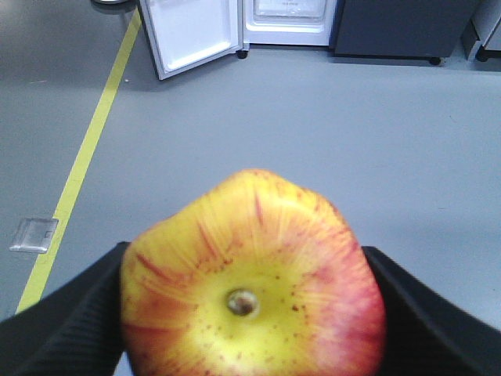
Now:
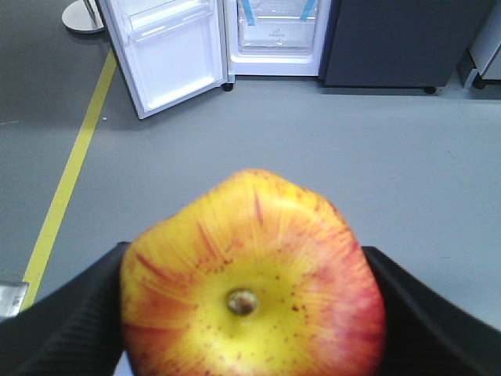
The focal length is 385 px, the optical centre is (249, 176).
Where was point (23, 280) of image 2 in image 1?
[53, 217]
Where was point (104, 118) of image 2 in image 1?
[126, 80]
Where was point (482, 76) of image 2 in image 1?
[485, 47]
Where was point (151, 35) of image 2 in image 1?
out of view
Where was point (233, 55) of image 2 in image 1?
[248, 23]
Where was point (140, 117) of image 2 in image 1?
[160, 77]
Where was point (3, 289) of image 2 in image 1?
[35, 225]
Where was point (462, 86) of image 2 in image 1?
[465, 58]
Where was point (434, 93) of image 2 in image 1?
[439, 64]
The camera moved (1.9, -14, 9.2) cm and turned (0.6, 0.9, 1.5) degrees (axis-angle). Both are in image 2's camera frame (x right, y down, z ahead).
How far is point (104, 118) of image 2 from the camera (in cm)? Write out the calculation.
In image 1: (126, 80)
Lens distortion: small
Without the rotation = (126, 80) rotated by (-0.6, -0.9, -1.5) degrees = (117, 87)
Disparity in y = 87 - 118 = -31 px
Pixels from centre = 87 - 176 = -89 px
Depth = (focal length × move down - pixels from centre × move ahead) / disparity = (385 × (-14) - (-89) × 9.2) / (-31) = (-5390 - (-818.8)) / (-31) = -4571.2 / (-31) = 147.5 cm
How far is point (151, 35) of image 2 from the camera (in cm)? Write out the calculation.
In image 1: out of view, so can't triangulate
Depth ≈ 116.4 cm
